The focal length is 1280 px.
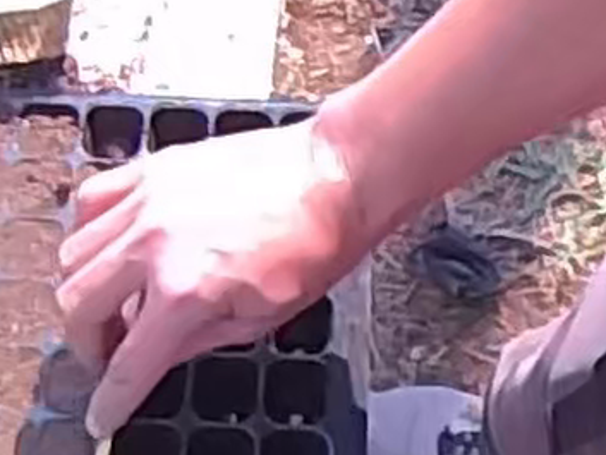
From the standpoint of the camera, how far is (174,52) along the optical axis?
678 mm

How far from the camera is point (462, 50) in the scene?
0.45 metres

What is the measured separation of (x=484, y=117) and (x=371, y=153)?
0.05 m

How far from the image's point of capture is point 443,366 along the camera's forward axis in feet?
4.34

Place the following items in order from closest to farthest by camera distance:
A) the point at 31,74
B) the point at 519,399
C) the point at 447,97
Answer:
1. the point at 447,97
2. the point at 31,74
3. the point at 519,399

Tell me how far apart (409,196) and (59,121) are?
207 mm

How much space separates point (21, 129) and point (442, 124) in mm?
234

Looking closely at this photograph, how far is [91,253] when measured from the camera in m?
0.50

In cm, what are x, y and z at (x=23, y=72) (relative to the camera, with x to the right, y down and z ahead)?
(-14.7, -8.1, 66.6)

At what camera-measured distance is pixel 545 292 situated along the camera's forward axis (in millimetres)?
1338

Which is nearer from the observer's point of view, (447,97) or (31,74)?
(447,97)

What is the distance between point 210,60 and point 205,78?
0.040 ft

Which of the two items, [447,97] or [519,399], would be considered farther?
[519,399]

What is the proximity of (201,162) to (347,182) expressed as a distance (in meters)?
0.07

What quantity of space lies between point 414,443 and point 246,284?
0.83 meters

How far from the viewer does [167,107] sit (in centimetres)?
61.7

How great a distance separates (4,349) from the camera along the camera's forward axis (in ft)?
1.84

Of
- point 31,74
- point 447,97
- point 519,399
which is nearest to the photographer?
point 447,97

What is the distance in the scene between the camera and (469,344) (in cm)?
132.6

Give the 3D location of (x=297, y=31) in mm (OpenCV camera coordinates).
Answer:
(-6, -226, 1464)

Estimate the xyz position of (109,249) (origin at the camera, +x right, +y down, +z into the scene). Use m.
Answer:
(-0.075, 0.008, 0.492)

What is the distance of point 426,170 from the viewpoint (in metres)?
0.47
